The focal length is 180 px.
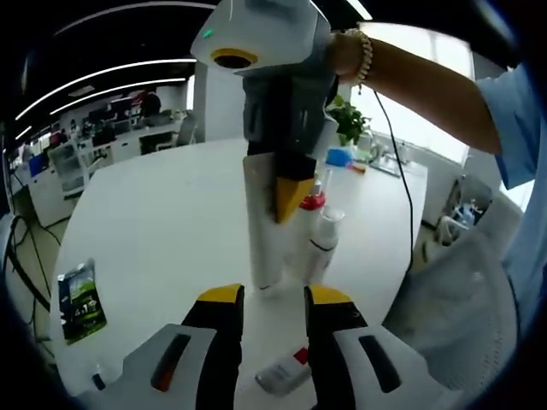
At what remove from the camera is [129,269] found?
213 millimetres

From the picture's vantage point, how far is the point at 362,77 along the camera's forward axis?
0.14m

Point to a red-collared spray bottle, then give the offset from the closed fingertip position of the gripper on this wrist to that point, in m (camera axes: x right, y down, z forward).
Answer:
(313, 205), offset (0.043, -0.050, 0.076)

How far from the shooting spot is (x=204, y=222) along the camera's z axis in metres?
0.35

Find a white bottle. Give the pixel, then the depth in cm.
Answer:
(323, 243), 19.9 cm

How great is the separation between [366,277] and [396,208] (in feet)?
1.10

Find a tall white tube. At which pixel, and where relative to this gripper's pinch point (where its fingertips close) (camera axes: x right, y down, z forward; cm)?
(263, 226), offset (-0.9, -3.1, 3.6)

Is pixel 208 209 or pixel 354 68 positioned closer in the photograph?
pixel 354 68

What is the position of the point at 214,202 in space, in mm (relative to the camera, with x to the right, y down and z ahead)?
(-154, -8, 428)

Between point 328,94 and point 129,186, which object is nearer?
point 328,94

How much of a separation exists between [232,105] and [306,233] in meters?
3.07

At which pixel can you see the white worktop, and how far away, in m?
(162, 222), 0.335 m

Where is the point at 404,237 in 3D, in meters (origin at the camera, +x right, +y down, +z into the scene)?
(0.311, 0.077, 0.357)

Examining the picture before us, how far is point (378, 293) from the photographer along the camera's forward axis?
0.745ft

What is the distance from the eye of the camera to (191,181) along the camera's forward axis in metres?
0.52

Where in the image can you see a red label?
(301, 355)

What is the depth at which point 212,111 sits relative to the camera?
2461 mm

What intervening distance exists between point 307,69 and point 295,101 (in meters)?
0.03

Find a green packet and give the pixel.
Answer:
(81,301)

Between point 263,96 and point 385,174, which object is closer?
point 263,96

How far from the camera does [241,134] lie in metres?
3.06

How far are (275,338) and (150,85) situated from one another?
5.67m

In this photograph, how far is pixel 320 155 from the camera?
0.12 meters
